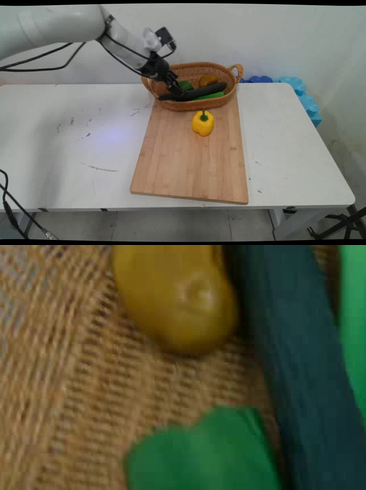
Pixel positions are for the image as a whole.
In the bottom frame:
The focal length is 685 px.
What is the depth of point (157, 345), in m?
0.366
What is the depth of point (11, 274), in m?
0.341
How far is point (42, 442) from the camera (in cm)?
34.6
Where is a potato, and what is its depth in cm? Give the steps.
Location: (171, 266)
Endpoints: (116, 281), (222, 254)
Size in pixels = √((222 - 116)² + (281 - 254)²) = 109 px
Actual size ≈ 5.3 cm
Distance = focal length · actual size / size in pixels = 685 · 5.3 / 109 = 33.3 cm
